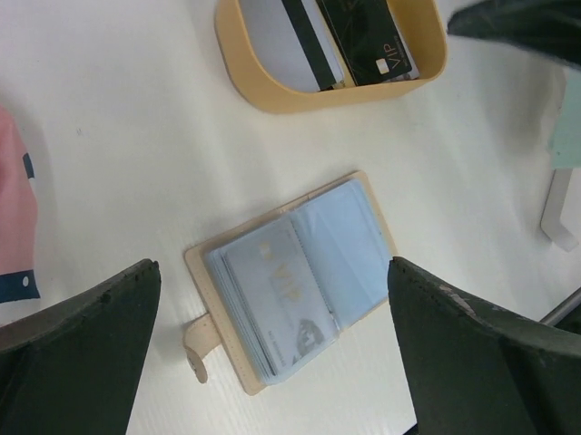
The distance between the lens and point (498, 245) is 40.2 cm.
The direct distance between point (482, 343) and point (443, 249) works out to 29.7 cm.
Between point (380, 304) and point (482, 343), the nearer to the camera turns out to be point (482, 343).
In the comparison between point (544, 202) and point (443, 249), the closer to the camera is point (443, 249).
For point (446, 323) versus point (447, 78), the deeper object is point (447, 78).
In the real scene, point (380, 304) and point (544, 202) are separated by 27.4 cm, point to point.
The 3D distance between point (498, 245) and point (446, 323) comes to 35.0 cm.
